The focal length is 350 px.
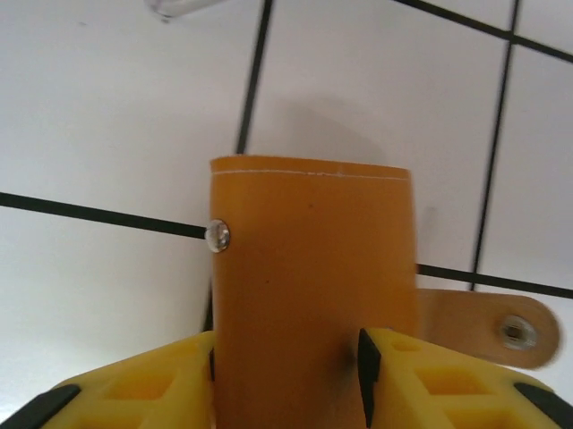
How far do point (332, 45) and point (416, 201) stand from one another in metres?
0.066

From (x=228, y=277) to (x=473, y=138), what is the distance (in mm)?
115

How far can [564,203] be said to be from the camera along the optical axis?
0.151 m

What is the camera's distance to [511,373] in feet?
0.216

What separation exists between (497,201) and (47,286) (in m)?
0.166

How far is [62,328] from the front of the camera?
0.108 m

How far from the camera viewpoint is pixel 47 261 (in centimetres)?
10.7

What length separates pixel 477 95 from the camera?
0.141 meters

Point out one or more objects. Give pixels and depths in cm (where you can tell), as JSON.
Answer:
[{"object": "snap strap", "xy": [484, 326]}, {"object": "card holder", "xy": [312, 294], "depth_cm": 8.9}, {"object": "metal stud", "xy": [218, 235], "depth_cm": 8.3}]

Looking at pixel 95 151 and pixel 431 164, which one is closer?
pixel 95 151

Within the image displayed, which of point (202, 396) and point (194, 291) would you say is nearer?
point (202, 396)

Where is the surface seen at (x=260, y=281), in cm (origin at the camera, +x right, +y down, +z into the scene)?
(-0.6, 1.5, 8.3)

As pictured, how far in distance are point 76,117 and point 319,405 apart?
109mm

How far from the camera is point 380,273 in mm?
103

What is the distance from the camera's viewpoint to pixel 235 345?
8.2 cm

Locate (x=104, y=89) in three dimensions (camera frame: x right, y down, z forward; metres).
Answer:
(-0.057, -0.040, 0.110)

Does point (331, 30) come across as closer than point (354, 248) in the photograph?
No

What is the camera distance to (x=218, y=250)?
3.30 inches
